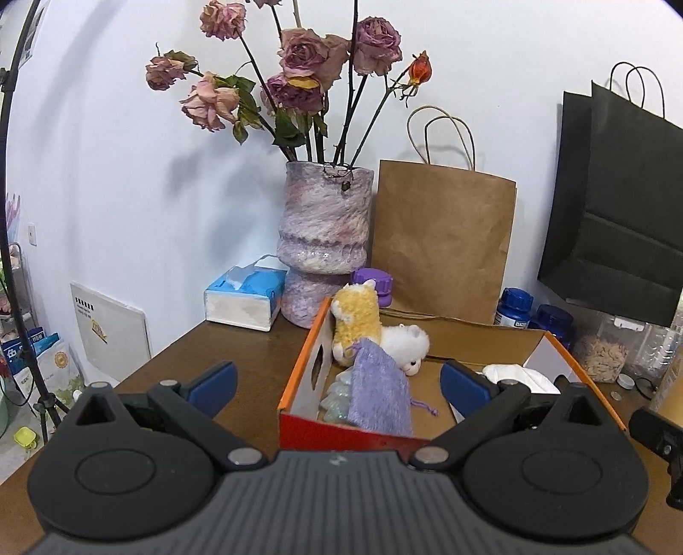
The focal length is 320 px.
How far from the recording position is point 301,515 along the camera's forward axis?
0.138ft

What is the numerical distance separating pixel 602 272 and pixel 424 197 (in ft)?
0.917

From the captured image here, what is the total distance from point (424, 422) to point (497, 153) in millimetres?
402

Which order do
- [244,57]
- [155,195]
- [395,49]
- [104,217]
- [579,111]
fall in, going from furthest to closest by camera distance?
[104,217] > [155,195] > [244,57] > [579,111] > [395,49]

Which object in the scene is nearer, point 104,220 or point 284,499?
point 284,499

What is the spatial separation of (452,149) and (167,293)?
0.673 m

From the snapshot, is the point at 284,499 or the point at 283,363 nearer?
the point at 284,499

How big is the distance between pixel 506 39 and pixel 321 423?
0.588m

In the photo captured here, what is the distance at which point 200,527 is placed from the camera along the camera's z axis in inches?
1.42

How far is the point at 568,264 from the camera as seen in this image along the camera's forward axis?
35.7cm

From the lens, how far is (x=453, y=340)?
409 mm

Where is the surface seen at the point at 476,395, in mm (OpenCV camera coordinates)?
(51, 41, 105)

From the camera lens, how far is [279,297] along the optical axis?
1.581ft

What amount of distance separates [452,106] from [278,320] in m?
0.435

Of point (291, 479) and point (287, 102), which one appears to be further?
point (287, 102)

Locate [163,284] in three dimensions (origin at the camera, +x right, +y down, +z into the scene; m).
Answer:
(-0.415, -0.001, 0.674)

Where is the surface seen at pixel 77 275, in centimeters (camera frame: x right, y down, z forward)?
(-85.8, -3.2, 78.1)

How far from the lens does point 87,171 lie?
0.643 m

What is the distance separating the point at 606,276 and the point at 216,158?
0.685 metres

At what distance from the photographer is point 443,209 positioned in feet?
1.342

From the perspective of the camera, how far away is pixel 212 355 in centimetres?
37.2

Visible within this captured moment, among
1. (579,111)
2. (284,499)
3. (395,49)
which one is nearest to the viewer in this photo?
(284,499)

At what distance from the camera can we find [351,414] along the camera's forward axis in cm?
21.5
